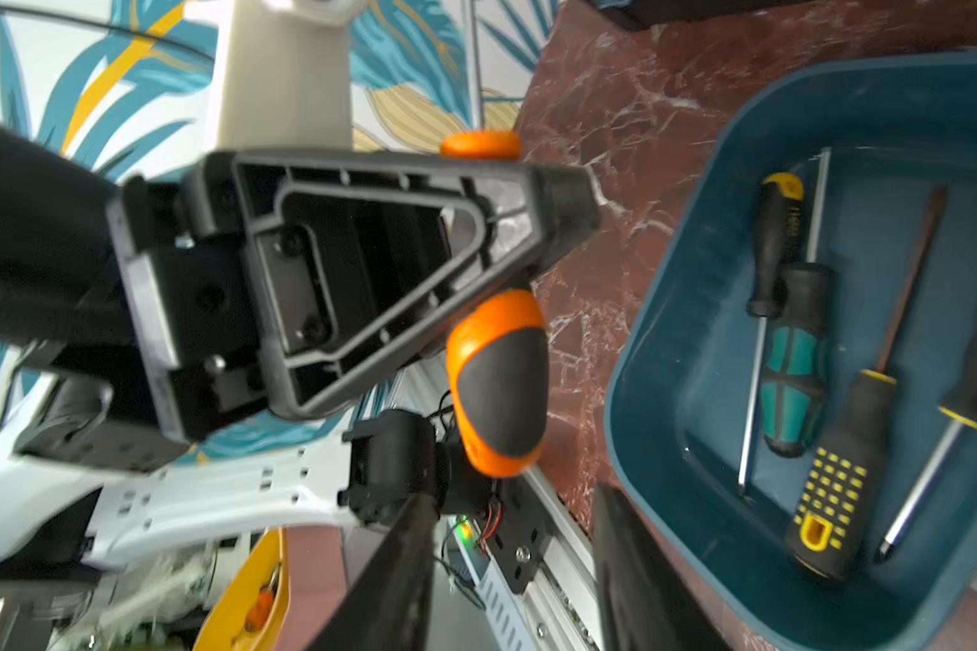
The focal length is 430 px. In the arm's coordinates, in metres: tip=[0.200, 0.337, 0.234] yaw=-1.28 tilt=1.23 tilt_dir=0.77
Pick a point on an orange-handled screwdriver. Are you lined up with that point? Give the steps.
Orange-handled screwdriver: pixel (498, 392)
Spot straight below the gripper: (844, 527)
Offset right in the image: about 0.006 m, ignoring height (the point only appears left of the landing spot because of the viewpoint)
Offset up in the image: about 0.021 m
Image right, in the arm's axes = (cos(yaw), sin(yaw)) = (cos(-1.28), sin(-1.28)) = (0.287, -0.958)
Image up, in the arm's axes = (-sin(yaw), cos(yaw)) = (0.958, 0.287)
Move = offset right * image right + offset up * image up = 0.006 * (0.287, -0.958) + 0.021 * (0.958, 0.287) = (0.022, 0.000) m
Target = tip + move = (0.200, 0.337) + (0.022, 0.000) = (0.222, 0.337) m
Distance to move = sqrt(0.022^2 + 0.000^2) = 0.022 m
Lined up (within 0.02 m)? 0.022 >= 0.02, so no
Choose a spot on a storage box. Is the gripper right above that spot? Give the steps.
Storage box: pixel (647, 318)
Spot straight below the gripper: (844, 527)
Offset right in the image: about -0.062 m
Offset up in the image: about 0.108 m
Image right, in the arm's axes = (cos(yaw), sin(yaw)) = (cos(-1.28), sin(-1.28)) = (0.287, -0.958)
Image up, in the arm's axes = (-sin(yaw), cos(yaw)) = (0.958, 0.287)
Move = offset right * image right + offset up * image up = -0.062 * (0.287, -0.958) + 0.108 * (0.958, 0.287) = (0.086, 0.090) m
Target = tip + move = (0.200, 0.337) + (0.086, 0.090) = (0.286, 0.427) m
Distance to move = sqrt(0.086^2 + 0.090^2) = 0.124 m
Lined up (within 0.02 m)? 0.124 >= 0.02, so no
